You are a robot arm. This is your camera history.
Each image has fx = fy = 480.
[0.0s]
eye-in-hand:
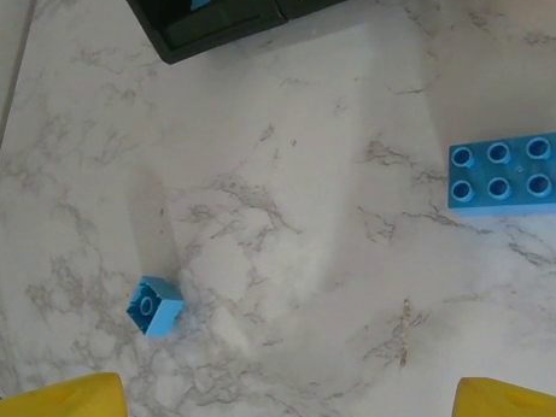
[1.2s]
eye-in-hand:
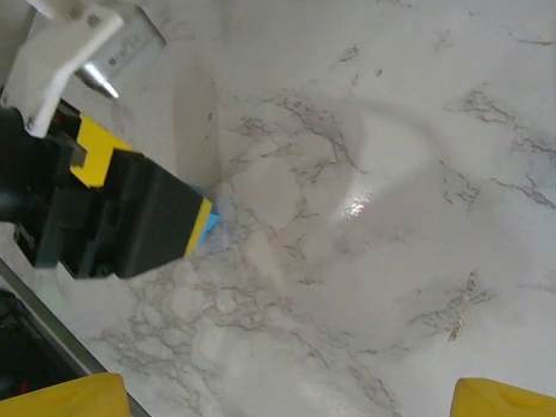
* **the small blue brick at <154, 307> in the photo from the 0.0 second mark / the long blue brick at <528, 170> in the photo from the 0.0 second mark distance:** 24.9 centimeters
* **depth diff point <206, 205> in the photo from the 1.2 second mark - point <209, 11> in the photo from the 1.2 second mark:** -12.2 centimeters
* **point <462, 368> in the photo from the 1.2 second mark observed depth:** 21.7 centimeters
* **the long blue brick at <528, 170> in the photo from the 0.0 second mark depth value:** 20.2 centimeters
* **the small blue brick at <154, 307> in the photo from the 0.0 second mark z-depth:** 33.2 centimeters
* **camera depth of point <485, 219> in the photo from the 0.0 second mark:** 22.8 centimeters
